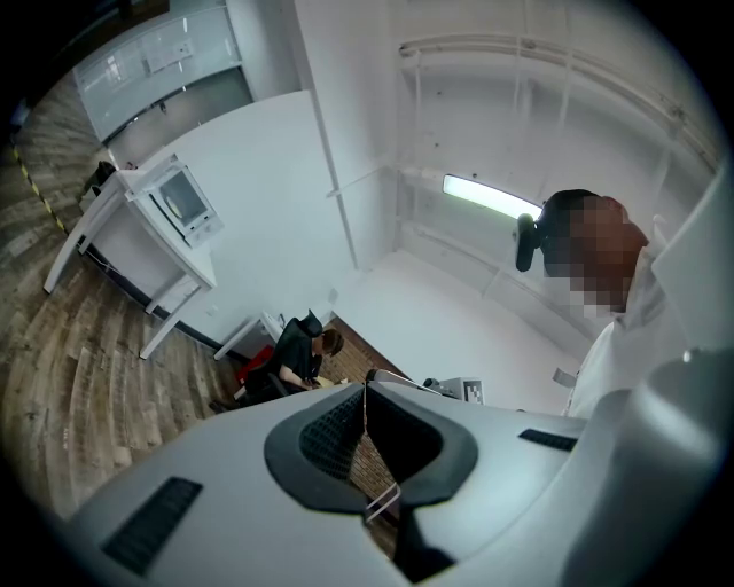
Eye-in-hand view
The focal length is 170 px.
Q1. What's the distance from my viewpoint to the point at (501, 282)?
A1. From the lens, the point at (501, 282) is about 2.2 metres away.

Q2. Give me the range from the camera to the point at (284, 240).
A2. The point at (284, 240) is at a depth of 1.7 metres.

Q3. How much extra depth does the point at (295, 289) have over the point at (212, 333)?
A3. Relative to the camera, the point at (295, 289) is deeper than the point at (212, 333) by 0.6 metres.

